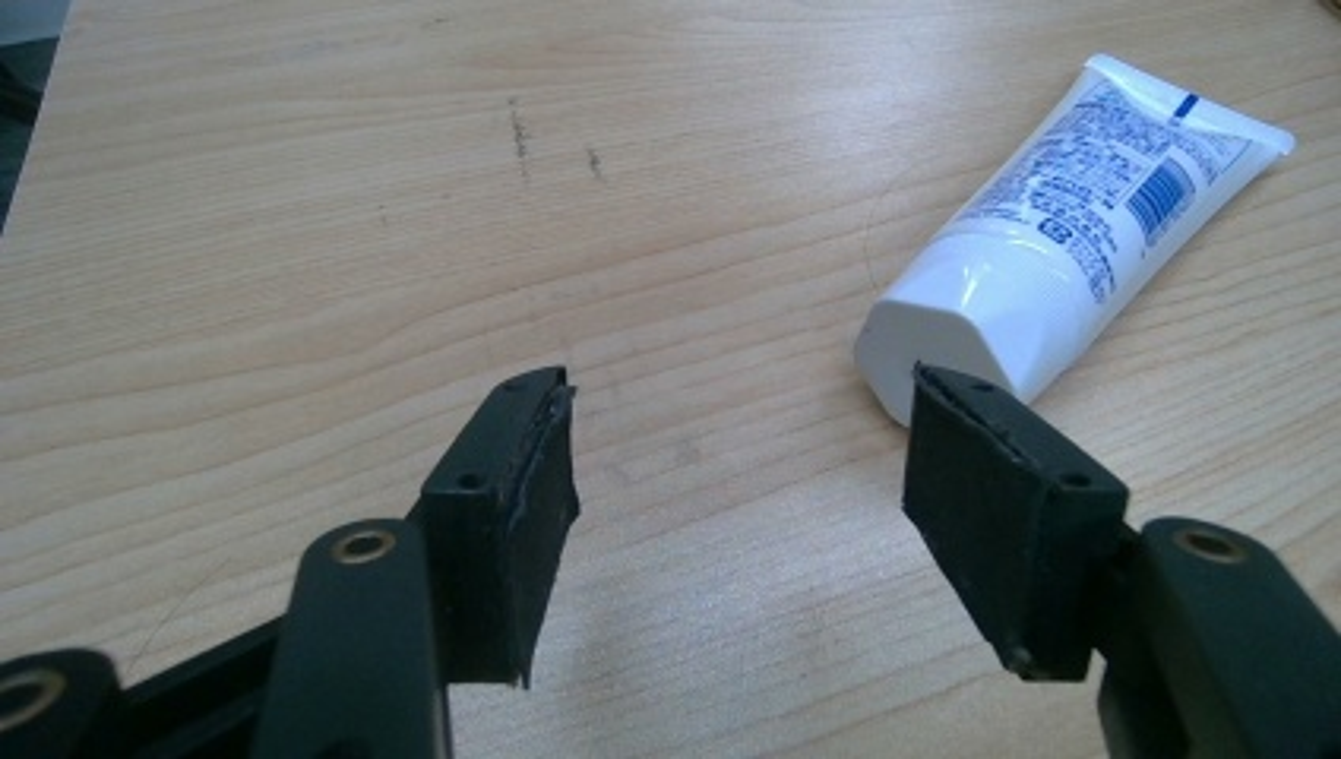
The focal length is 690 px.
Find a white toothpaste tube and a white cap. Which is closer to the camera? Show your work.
White toothpaste tube: at (1137, 156), depth ~ 16.3 cm
White cap: at (978, 314), depth ~ 12.8 cm
Depths: 12.8 < 16.3
Closer to the camera: white cap
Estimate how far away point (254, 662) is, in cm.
6.3
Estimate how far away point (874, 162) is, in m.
0.21
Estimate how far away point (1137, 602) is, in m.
0.07
